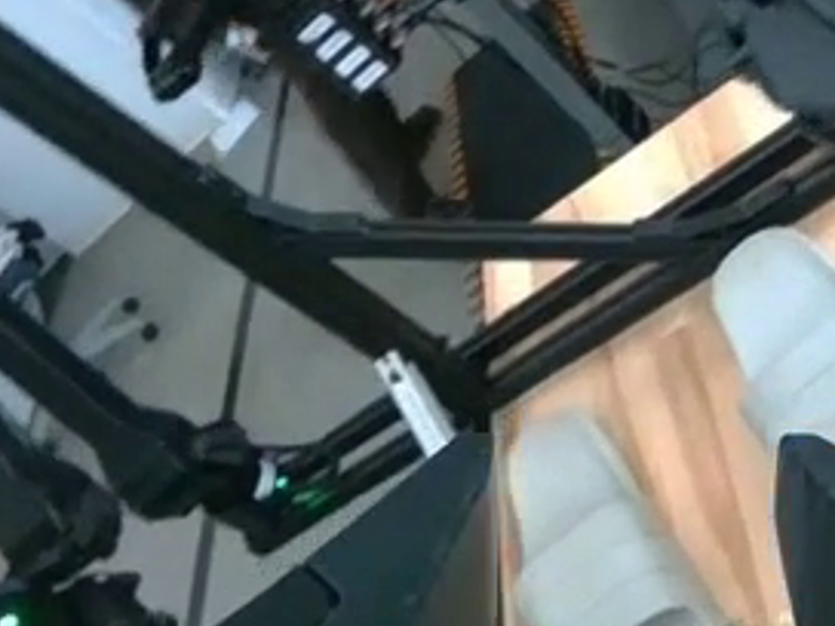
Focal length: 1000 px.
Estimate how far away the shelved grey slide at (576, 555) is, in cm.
59.0
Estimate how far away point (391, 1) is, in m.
1.727
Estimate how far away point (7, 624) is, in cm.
65.1
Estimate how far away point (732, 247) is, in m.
0.699
